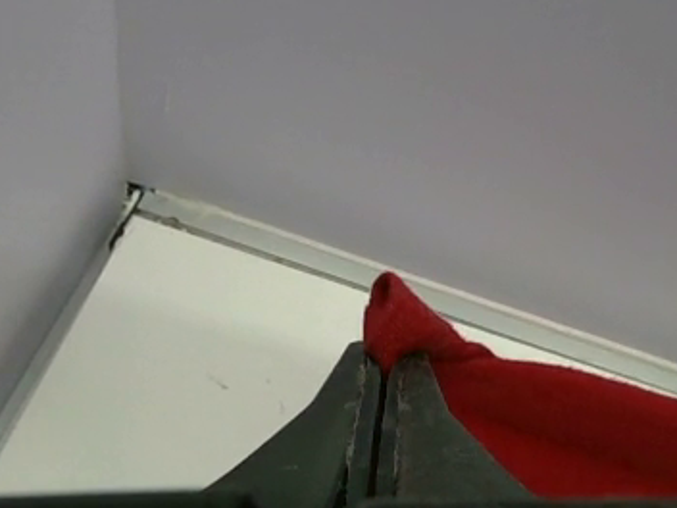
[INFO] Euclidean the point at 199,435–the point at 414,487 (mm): 546
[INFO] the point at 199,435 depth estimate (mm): 598
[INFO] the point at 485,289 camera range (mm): 728
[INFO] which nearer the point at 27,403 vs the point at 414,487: point at 414,487
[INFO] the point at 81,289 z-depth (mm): 667
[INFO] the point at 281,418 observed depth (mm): 618
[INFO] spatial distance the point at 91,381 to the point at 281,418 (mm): 151
